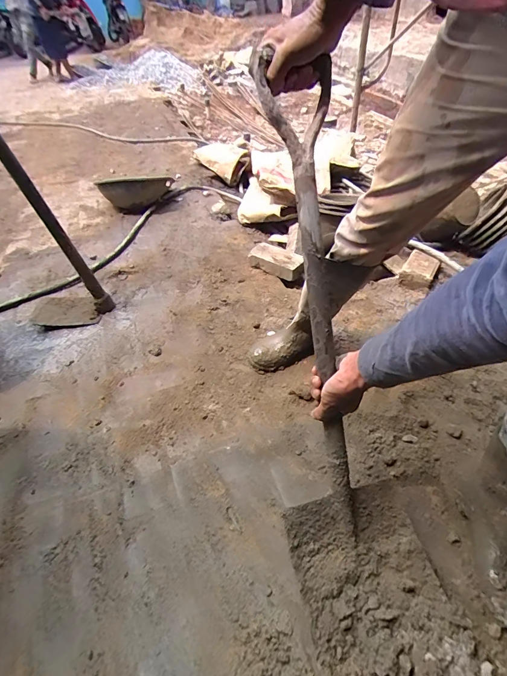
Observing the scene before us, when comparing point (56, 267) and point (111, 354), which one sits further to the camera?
point (56, 267)

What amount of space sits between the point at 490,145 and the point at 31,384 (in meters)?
1.221

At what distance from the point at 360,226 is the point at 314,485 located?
1.814ft

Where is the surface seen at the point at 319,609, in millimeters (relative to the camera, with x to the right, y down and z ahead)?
(106, 437, 577)

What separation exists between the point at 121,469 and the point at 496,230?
60.30 inches

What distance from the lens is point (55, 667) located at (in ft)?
1.960

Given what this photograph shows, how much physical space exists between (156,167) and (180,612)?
259.2 cm

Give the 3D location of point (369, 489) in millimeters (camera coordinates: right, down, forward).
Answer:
(218, 285, 673)

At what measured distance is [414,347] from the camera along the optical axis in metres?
0.420

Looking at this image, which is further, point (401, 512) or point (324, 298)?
point (401, 512)

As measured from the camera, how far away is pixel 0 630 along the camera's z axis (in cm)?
64.0

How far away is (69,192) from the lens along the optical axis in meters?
2.402

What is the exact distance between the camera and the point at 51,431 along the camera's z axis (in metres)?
0.945

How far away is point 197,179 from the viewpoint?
2301mm

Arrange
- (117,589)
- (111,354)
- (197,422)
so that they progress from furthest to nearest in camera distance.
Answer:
1. (111,354)
2. (197,422)
3. (117,589)

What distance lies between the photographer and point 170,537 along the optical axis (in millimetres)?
725

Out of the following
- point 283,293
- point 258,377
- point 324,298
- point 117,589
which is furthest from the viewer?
point 283,293

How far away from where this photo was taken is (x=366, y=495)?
667 millimetres

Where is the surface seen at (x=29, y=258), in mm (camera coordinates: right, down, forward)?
(-1070, -380, 1716)

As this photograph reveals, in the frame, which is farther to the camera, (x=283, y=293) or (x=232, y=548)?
(x=283, y=293)

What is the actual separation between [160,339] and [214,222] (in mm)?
891

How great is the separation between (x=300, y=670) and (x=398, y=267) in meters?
1.267

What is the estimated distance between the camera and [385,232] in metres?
0.644
